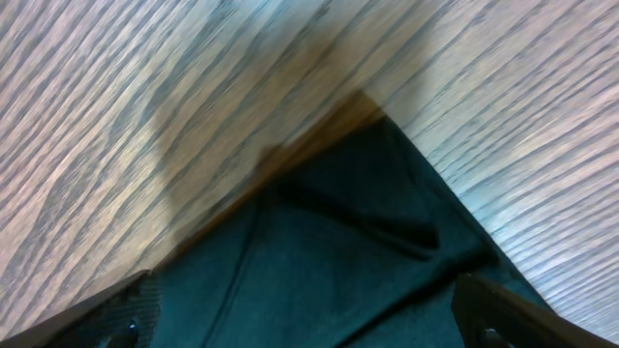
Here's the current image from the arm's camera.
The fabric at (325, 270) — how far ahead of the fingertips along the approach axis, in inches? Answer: About 2.0 inches
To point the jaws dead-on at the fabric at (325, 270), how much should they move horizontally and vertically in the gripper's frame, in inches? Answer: 0.4 inches to the right and 1.5 inches down
